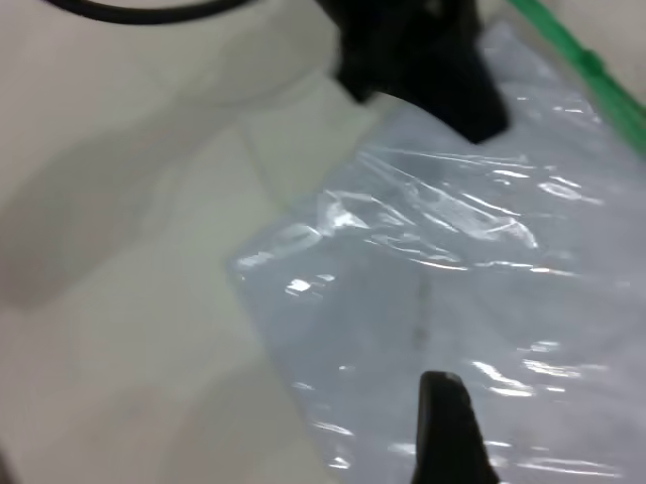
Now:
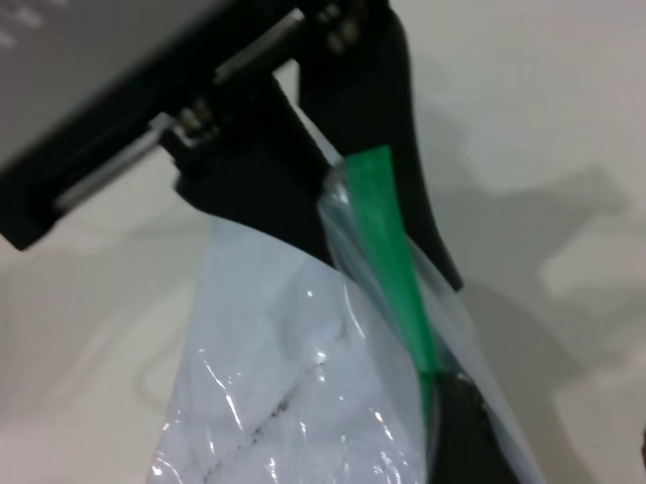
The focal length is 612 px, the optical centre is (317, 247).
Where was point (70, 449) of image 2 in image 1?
[160, 365]
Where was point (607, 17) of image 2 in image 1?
out of view
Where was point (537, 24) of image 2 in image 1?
out of view
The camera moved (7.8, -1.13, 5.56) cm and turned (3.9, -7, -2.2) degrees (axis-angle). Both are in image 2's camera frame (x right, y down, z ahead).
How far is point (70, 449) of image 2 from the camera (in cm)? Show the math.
In image 1: (160, 365)
Lens distortion: small
With the camera's turn undone = (160, 365) rotated by (-3.9, 7, 2.2) degrees = (231, 401)
Shift in x = 231 - 70 = 161 px
Pixels from centre = 231 - 317 = -86 px
Depth = (focal length * move right - pixels from centre * move ahead) / shift = (612 * 7.8 - (-86) * 5.56) / 161 = (4773.6 - (-478.16)) / 161 = 5251.76 / 161 = 32.6 cm
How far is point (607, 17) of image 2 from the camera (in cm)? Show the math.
In image 1: out of view, so can't triangulate
Estimated depth ~ 29.5 cm
